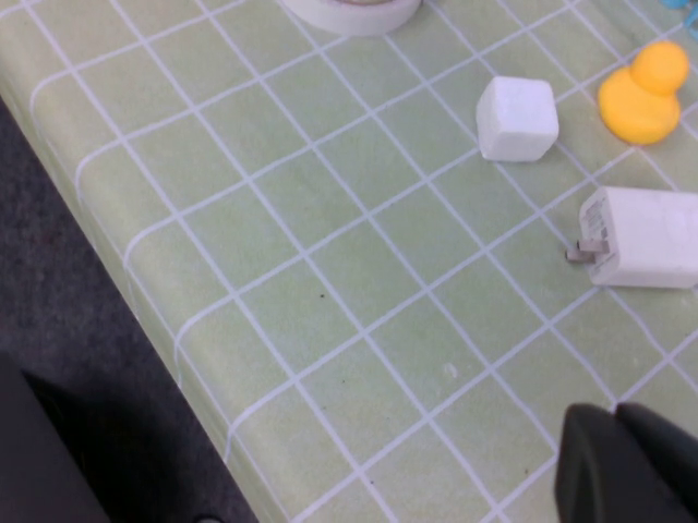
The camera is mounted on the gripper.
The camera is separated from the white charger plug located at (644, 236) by 32 cm.
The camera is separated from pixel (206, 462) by 105 cm.
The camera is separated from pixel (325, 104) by 35 cm.
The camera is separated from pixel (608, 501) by 8 cm.
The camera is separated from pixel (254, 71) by 35 cm.
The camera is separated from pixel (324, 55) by 37 cm.
